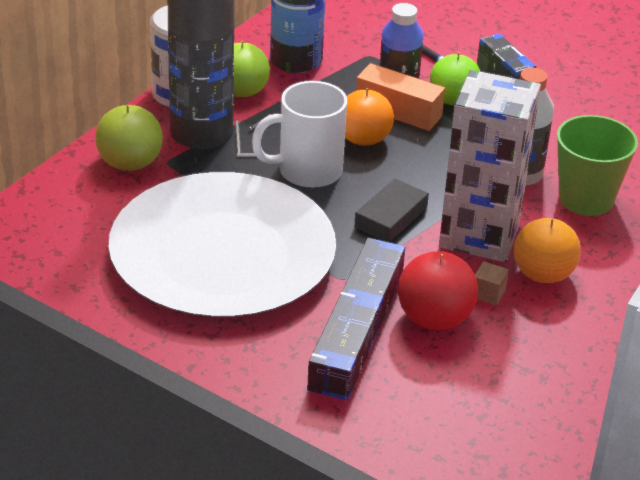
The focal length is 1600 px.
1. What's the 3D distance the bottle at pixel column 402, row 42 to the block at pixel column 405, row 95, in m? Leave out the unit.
0.07
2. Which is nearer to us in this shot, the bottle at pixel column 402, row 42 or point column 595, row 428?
point column 595, row 428
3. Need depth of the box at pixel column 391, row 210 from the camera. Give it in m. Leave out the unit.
1.78
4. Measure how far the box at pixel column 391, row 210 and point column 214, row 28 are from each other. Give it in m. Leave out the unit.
0.28
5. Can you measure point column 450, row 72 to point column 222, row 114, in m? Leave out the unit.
0.29
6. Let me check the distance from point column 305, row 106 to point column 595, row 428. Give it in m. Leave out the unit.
0.53
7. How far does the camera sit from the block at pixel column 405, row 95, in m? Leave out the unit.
1.93
